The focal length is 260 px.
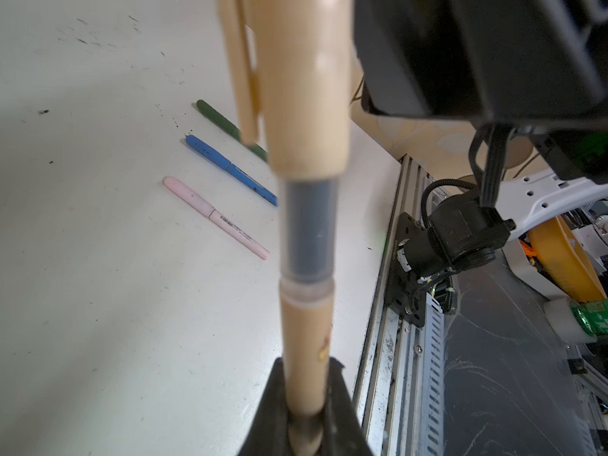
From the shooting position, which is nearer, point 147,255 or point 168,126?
point 147,255

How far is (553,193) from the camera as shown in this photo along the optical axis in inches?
11.22

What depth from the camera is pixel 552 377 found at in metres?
0.490

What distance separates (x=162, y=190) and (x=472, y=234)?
1.202 ft

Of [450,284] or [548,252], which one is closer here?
[450,284]

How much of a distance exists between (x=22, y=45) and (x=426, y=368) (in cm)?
59.5

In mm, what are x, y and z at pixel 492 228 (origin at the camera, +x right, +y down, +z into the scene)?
(226, 0, 303)

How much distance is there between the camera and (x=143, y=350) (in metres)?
0.209

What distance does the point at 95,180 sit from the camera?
9.81 inches

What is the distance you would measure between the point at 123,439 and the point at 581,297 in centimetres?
89.5

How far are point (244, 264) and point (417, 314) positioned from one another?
26.0cm

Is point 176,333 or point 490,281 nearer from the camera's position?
point 176,333

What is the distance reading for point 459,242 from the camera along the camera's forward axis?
0.320 m

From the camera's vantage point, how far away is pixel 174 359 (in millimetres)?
216

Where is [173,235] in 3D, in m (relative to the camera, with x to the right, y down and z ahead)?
(-0.134, 0.007, 0.262)

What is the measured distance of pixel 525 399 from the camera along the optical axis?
1.369 feet

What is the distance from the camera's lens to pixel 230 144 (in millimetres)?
358
